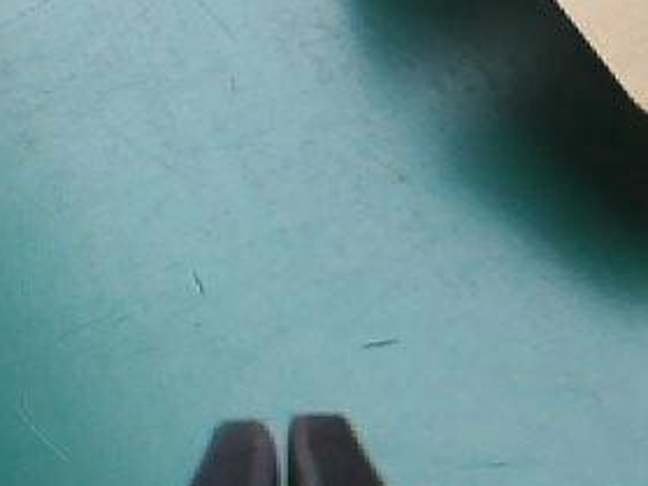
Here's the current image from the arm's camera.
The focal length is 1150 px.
The camera's distance to the spot at pixel 514,442 comes out to 268 millimeters.
Relative to the camera, the spot at pixel 272,19 is deeper than the spot at pixel 8,282 by 47 millimeters.
The Euclidean distance from the spot at pixel 70,384 to the spot at pixel 514,442 measures 109 millimeters.
The distance separating the spot at pixel 8,282 and the spot at pixel 612,245 is roughly 159 millimeters.
When the spot at pixel 70,384 and the spot at pixel 156,17 are compared by distance to the camera, the closer is the spot at pixel 70,384.
The spot at pixel 305,236 lies at roughly 306 millimeters from the camera.
